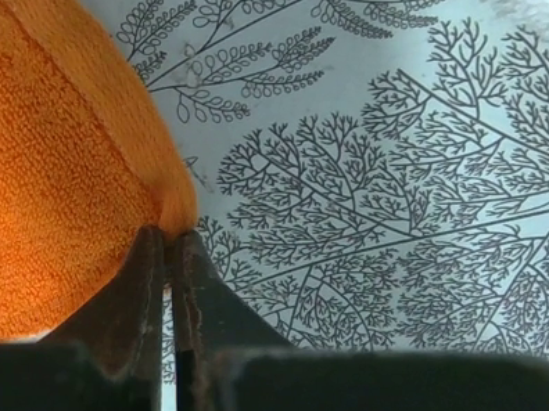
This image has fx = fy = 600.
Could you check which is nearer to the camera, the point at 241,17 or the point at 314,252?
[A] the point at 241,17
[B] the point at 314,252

A

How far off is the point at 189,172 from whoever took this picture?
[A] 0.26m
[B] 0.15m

B

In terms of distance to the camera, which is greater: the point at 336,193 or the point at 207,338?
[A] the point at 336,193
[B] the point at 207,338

A

